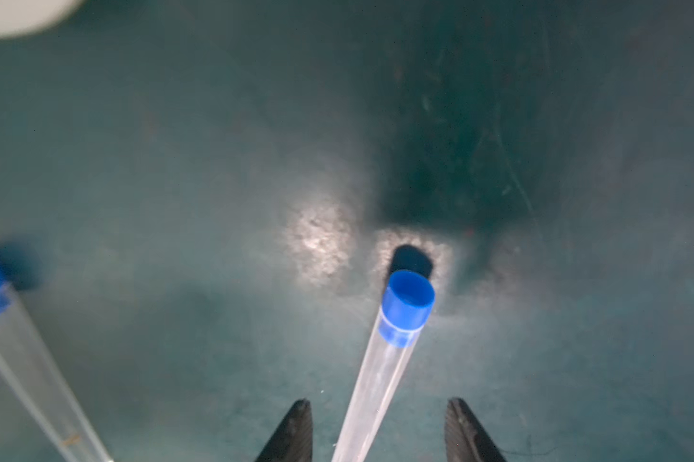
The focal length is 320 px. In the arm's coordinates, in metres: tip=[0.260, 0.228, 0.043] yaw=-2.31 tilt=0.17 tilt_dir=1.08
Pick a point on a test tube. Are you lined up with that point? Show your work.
Test tube: pixel (409, 297)
Going straight down, the gripper lands at: (387, 343)
Error right in the image ≈ 0.007 m
Error up in the image ≈ 0.025 m
Image right, in the arm's axes = (cos(yaw), sin(yaw)) = (cos(-2.31), sin(-2.31)) = (-0.674, -0.739)
Image up, in the arm's axes = (-sin(yaw), cos(yaw)) = (0.739, -0.674)
Move = error right × image right + error up × image up = 0.007 × (-0.674, -0.739) + 0.025 × (0.739, -0.674) = (0.014, -0.022) m
Target = tip + move = (0.260, 0.228) + (0.014, -0.022) = (0.274, 0.206) m
Length of the move = √(0.014² + (-0.022)²) = 0.026 m
Lined up (within 0.02 m)? 0.026 ≥ 0.02, so no
